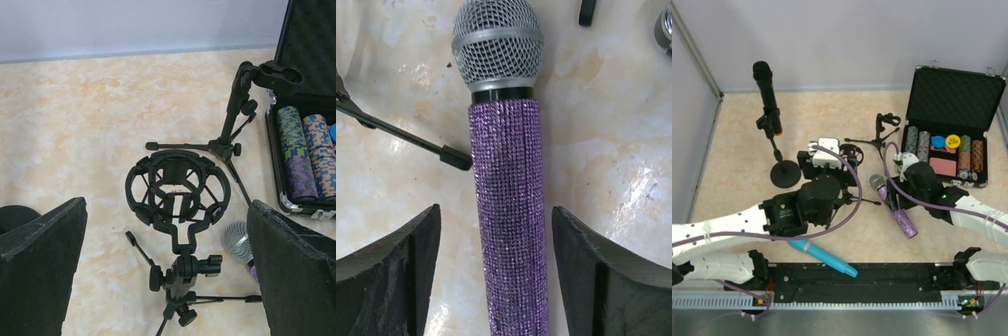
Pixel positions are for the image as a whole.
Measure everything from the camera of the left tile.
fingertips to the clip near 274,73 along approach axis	224 mm
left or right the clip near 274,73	Right
